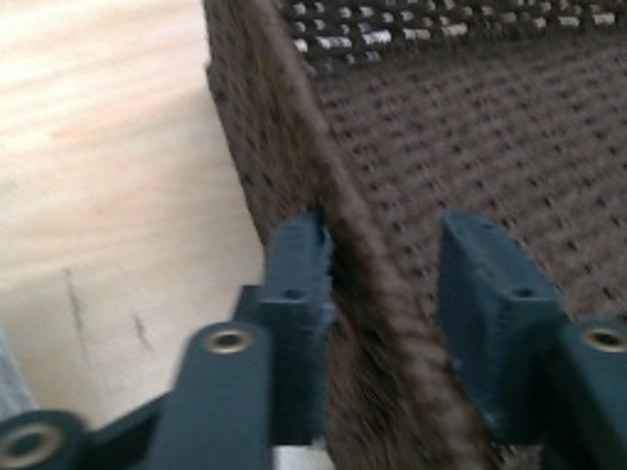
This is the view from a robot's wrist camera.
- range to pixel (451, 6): 28.7 centimetres
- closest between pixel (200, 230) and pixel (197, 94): pixel (200, 230)
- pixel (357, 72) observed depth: 28.2 centimetres
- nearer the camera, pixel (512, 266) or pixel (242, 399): pixel (242, 399)
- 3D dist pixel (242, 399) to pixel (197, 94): 24.7 centimetres
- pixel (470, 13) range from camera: 29.3 centimetres
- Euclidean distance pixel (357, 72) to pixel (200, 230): 12.1 centimetres
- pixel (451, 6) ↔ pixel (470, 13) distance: 1.4 centimetres
